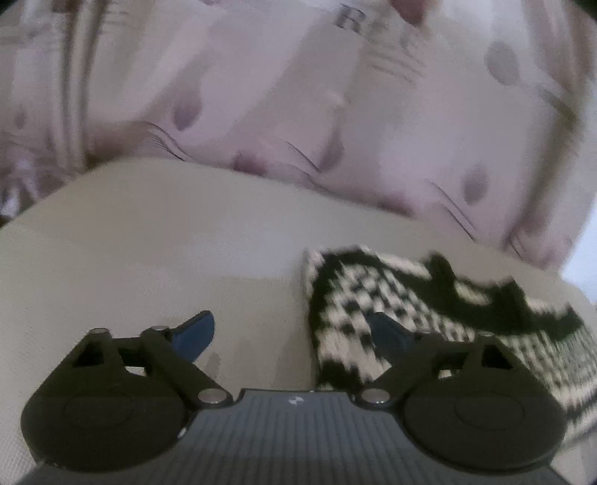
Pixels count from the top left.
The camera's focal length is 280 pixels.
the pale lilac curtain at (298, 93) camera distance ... 14.8 in
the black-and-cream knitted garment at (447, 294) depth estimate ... 11.0 in
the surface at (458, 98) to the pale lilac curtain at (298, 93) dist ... 10.1 in
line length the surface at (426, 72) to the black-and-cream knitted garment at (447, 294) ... 12.3 in
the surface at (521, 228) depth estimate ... 16.7 in
